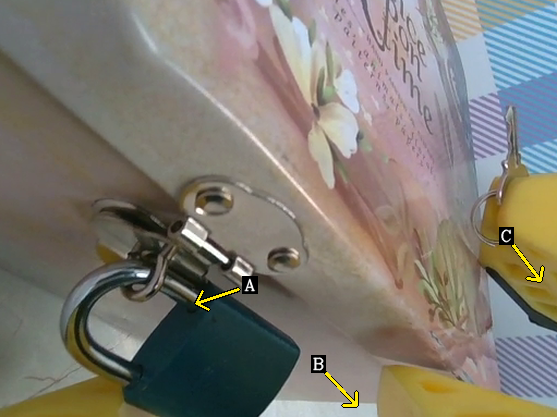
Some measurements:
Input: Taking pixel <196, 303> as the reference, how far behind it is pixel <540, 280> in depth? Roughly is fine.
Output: About 57 millimetres
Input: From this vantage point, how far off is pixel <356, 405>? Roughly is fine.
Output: About 233 millimetres
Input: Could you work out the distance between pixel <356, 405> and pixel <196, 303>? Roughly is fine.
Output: About 196 millimetres
